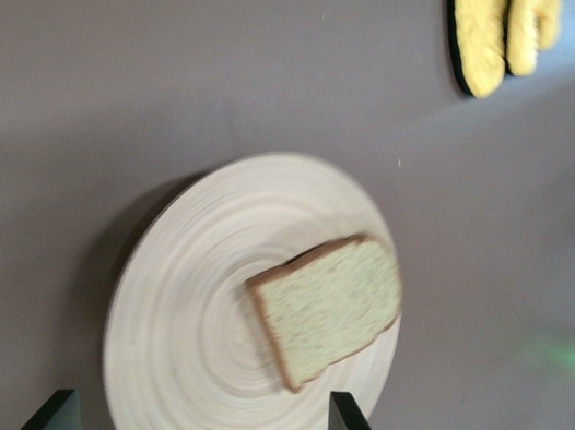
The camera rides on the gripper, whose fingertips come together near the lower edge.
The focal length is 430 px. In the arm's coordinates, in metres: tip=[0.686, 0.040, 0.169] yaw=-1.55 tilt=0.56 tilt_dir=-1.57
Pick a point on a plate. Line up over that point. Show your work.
Plate: at (209, 421)
Going straight down, the gripper lands at: (102, 334)
Offset right in the picture ≈ 0.091 m
Offset up in the picture ≈ -0.097 m
Picture right, in the arm's axes = (cos(yaw), sin(yaw)) = (cos(-1.55), sin(-1.55)) = (0.021, -1.000)
Picture up, in the arm's axes = (-sin(yaw), cos(yaw)) = (1.000, 0.021)
Move = offset right · picture right + offset up · picture up = 0.091 · (0.021, -1.000) + (-0.097) · (1.000, 0.021) = (-0.095, -0.093) m
Goal = tip + move = (0.686, 0.040) + (-0.095, -0.093) = (0.591, -0.053) m
Length of the move = √((-0.095)² + (-0.093)²) = 0.133 m
Lined up before the move (within 0.02 m)? 0.133 ≥ 0.02, so no
